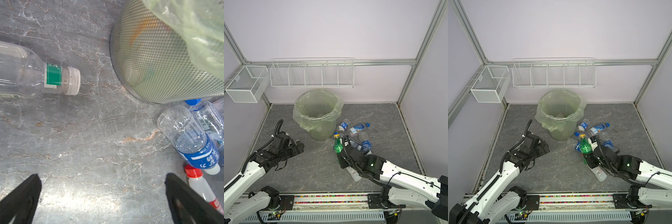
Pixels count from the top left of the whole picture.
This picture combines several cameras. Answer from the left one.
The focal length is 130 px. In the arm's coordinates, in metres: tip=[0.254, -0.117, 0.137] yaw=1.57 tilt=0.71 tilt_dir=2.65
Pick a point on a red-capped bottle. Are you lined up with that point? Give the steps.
Red-capped bottle: pixel (198, 184)
Where the gripper would land if lowered vertically: (70, 154)
Gap right in the image ≈ 0.265 m
Gap up in the image ≈ -0.073 m
Image right, in the arm's axes = (cos(yaw), sin(yaw)) = (cos(1.57), sin(1.57)) = (0.001, 1.000)
Image up, in the arm's axes = (-sin(yaw), cos(yaw)) = (-1.000, 0.001)
Move = gap right * image right + gap up * image up = 0.265 * (0.001, 1.000) + (-0.073) * (-1.000, 0.001) = (0.073, 0.265) m
New position = tip + move = (0.254, -0.117) + (0.073, 0.265) = (0.327, 0.148) m
Length of the move = sqrt(0.073^2 + 0.265^2) = 0.275 m
Lined up (within 0.02 m)? 0.275 >= 0.02, so no
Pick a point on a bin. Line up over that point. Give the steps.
Bin: pixel (160, 64)
Where the gripper would land if lowered vertically: (70, 154)
Gap right in the image ≈ 0.101 m
Gap up in the image ≈ 0.118 m
Image right, in the arm's axes = (cos(yaw), sin(yaw)) = (cos(1.57), sin(1.57)) = (0.001, 1.000)
Image up, in the arm's axes = (-sin(yaw), cos(yaw)) = (-1.000, 0.001)
Move = gap right * image right + gap up * image up = 0.101 * (0.001, 1.000) + 0.118 * (-1.000, 0.001) = (-0.118, 0.101) m
New position = tip + move = (0.254, -0.117) + (-0.118, 0.101) = (0.136, -0.016) m
Length of the move = sqrt((-0.118)^2 + 0.101^2) = 0.155 m
Lined up before the move (within 0.02 m)? 0.155 >= 0.02, so no
